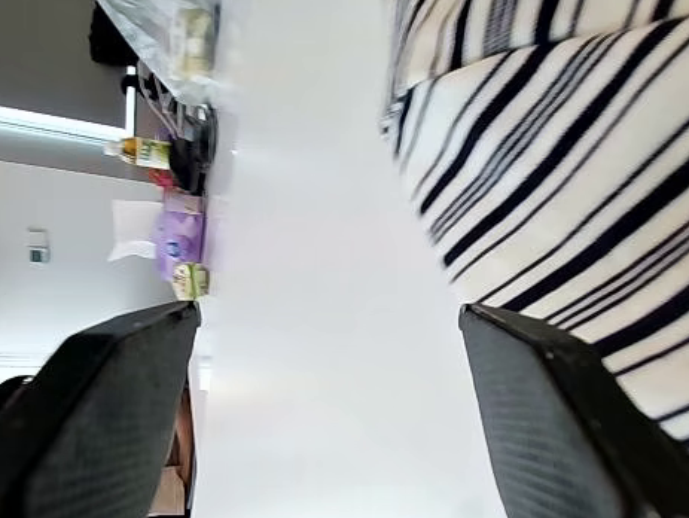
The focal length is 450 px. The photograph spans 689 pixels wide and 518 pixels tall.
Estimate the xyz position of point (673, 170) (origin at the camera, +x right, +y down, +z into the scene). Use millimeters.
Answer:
(62, -17, 88)

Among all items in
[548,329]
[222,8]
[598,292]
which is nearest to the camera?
[548,329]

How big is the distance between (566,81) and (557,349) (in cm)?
7.5

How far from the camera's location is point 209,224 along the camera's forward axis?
665 mm

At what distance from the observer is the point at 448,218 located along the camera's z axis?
0.152 metres

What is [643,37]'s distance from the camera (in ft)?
0.314

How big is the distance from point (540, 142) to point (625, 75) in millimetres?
24

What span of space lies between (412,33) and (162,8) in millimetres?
595

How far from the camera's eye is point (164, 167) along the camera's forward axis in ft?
2.994

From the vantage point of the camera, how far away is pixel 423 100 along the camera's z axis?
0.551 ft

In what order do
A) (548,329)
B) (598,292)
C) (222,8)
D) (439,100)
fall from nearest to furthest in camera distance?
(548,329)
(598,292)
(439,100)
(222,8)

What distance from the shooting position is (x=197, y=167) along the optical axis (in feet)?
2.381

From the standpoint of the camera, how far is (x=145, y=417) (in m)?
0.075

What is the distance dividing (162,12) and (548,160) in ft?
2.227

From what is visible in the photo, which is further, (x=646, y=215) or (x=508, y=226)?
(x=508, y=226)

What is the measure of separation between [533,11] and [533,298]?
0.249ft

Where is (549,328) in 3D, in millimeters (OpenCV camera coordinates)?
(35, 12, 77)

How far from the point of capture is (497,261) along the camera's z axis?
0.428 feet

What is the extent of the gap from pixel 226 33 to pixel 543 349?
63.2 cm

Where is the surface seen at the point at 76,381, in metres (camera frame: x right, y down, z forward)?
(-0.037, 0.017, 0.061)

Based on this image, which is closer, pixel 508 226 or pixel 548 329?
pixel 548 329

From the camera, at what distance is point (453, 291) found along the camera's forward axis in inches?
5.74

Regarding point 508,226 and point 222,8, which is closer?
point 508,226
